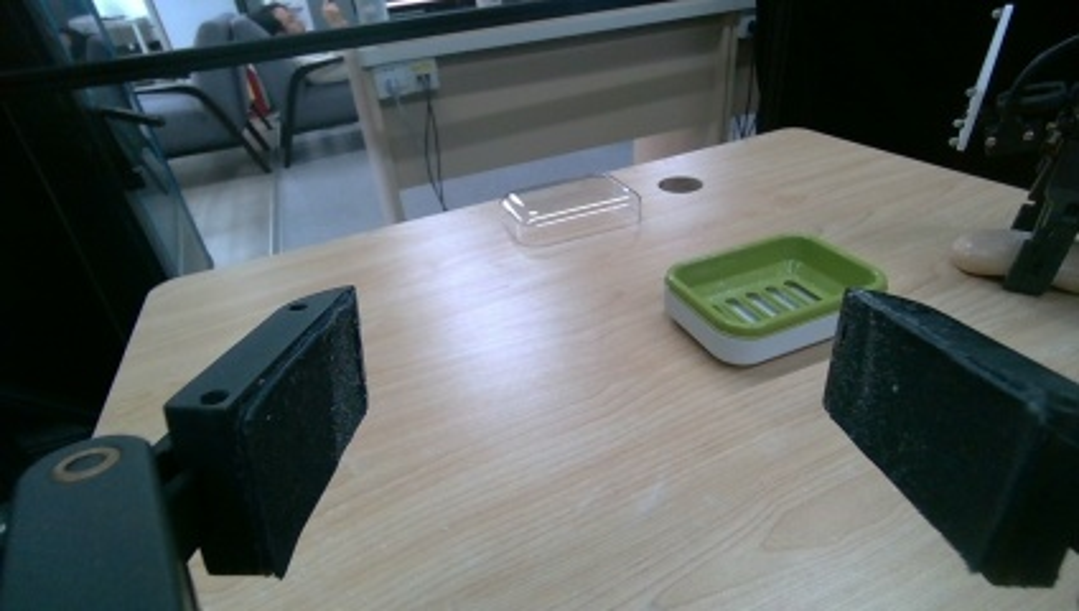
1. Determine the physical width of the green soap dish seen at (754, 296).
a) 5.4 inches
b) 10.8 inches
a
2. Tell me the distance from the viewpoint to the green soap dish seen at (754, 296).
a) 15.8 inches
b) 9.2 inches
a
